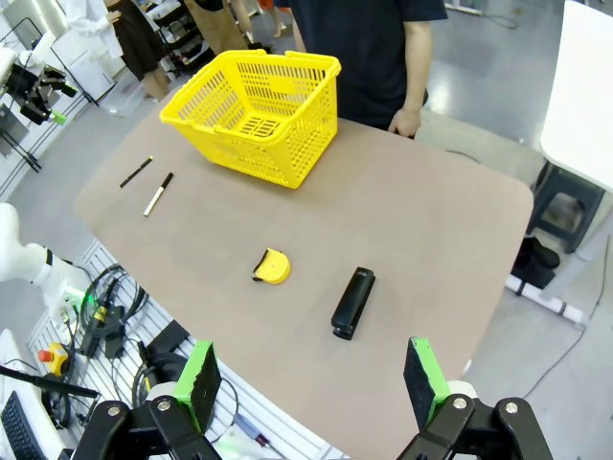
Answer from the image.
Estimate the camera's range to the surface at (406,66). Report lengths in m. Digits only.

0.846

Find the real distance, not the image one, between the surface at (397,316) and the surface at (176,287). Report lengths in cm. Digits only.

44.5

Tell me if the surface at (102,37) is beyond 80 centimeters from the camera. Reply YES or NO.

YES

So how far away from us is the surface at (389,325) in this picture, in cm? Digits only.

54.6

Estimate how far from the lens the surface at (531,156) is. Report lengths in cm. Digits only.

167.8

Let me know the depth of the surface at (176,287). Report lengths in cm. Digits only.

68.9

